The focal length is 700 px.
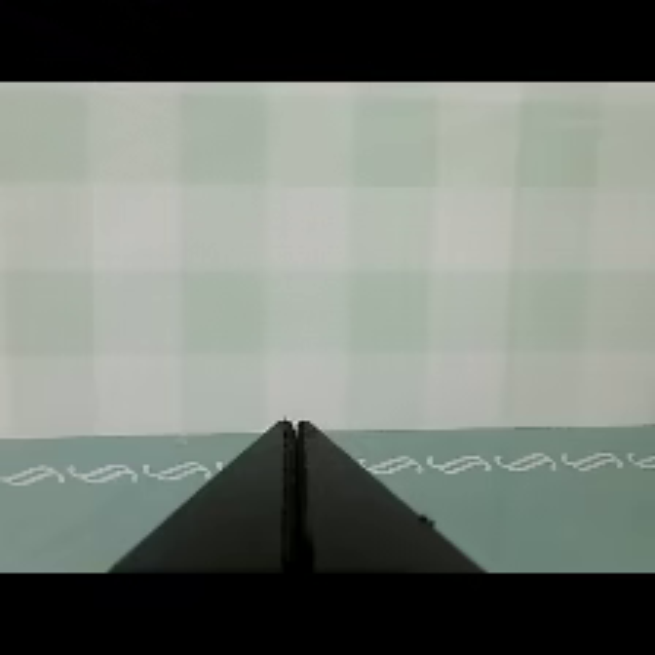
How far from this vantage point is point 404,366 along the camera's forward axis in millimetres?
340

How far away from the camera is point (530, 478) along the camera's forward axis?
0.356 m

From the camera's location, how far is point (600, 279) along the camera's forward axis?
34.2cm

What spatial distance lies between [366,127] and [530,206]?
8.7 centimetres

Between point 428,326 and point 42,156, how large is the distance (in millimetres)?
192

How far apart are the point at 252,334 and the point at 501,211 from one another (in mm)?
131

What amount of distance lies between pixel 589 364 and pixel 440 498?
0.328ft

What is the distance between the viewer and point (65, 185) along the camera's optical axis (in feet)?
1.024

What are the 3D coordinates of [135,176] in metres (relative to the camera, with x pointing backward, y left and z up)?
(-0.314, 0.076, 0.073)

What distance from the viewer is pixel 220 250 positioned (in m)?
0.323

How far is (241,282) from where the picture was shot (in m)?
0.327

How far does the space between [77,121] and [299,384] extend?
0.155 meters

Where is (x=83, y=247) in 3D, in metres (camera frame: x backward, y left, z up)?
(-0.317, 0.100, 0.042)

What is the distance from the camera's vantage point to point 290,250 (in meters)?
0.326

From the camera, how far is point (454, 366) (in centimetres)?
34.3

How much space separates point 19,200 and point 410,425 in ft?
0.688

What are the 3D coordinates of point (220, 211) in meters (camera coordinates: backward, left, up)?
(-0.320, 0.038, 0.058)

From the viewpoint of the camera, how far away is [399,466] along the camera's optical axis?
0.348 m
